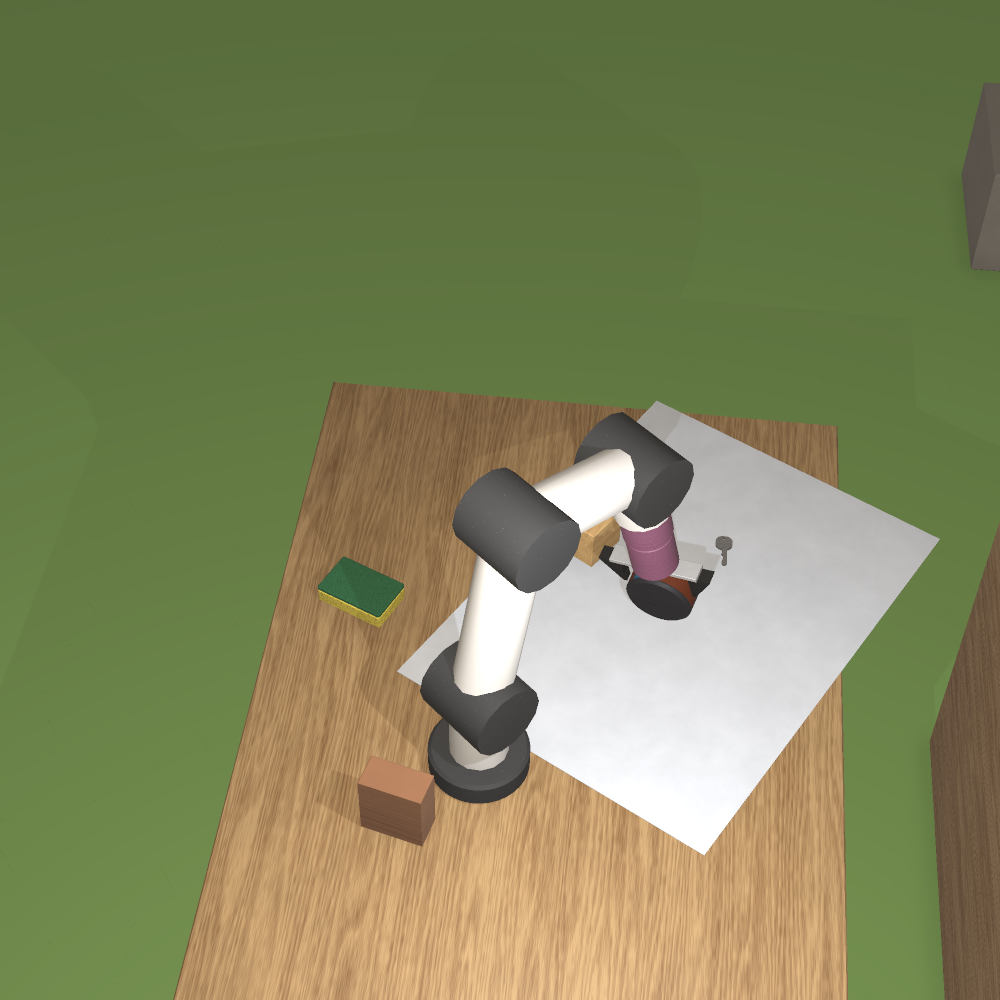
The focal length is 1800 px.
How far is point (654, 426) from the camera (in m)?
2.52
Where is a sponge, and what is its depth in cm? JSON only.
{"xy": [361, 591], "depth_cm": 228.0}
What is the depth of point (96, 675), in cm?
313.2
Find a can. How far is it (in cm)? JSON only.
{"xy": [661, 597], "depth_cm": 218.9}
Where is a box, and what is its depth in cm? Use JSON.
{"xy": [396, 800], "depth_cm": 200.4}
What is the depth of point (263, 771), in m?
2.12
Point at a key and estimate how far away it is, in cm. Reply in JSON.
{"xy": [724, 547], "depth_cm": 236.7}
